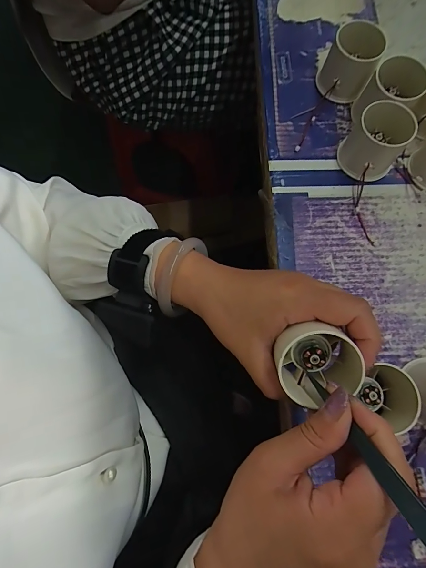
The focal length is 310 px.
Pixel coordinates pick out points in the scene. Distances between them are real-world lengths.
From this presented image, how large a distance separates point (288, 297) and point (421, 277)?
0.607 feet

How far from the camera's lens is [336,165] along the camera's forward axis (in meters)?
0.327

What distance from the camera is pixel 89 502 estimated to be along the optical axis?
0.619 feet

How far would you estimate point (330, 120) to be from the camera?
13.44 inches

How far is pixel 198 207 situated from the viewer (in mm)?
904

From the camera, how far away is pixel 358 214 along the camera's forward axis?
0.315 metres

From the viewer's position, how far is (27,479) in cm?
16.4

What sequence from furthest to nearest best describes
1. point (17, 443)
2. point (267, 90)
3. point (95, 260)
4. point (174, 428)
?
point (267, 90)
point (174, 428)
point (95, 260)
point (17, 443)

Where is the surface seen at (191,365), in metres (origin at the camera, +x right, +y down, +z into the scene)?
(-0.022, 0.081, 0.307)

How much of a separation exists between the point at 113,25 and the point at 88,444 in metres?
0.576

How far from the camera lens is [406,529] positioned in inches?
9.91

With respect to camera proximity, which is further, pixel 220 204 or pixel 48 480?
pixel 220 204

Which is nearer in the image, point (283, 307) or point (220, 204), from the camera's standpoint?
point (283, 307)

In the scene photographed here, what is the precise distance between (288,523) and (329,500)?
2.2 centimetres

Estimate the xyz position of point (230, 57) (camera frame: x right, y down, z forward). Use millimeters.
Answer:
(28, -360, 492)

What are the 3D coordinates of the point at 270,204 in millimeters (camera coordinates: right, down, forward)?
(59, -82, 320)

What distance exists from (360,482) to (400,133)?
31.2 cm

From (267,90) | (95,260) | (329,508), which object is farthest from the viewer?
(267,90)

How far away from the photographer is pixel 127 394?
0.792ft

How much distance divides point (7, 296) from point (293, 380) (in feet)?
0.627

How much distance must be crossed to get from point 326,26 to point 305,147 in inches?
6.87

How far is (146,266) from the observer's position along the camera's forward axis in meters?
0.253
